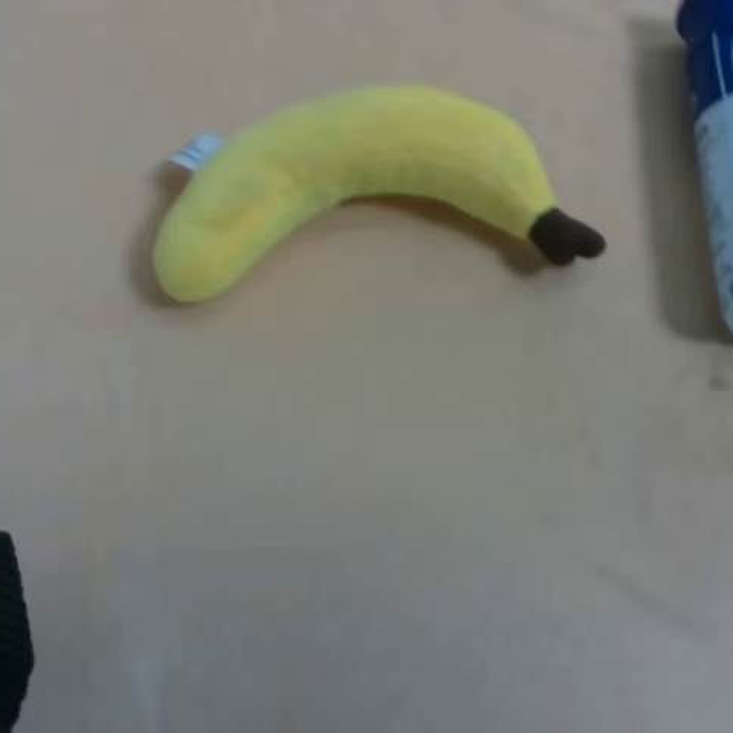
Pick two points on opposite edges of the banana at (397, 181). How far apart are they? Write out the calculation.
True size: about 15.2 cm
Opposite edges: (173, 205), (542, 167)
Apparent size = sqrt((542 - 173)^2 + (205 - 167)^2) = 371 px
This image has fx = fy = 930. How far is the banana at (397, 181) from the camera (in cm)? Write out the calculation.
Depth = focal length * true size / apparent size = 930 * 15.2 / 371 = 38.1 cm
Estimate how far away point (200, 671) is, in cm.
33.0
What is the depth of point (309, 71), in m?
0.449
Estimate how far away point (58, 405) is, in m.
0.372
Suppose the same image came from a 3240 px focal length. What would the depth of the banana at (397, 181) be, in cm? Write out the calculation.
Depth = focal length * true size / apparent size = 3240 * 15.2 / 371 = 132.7 cm
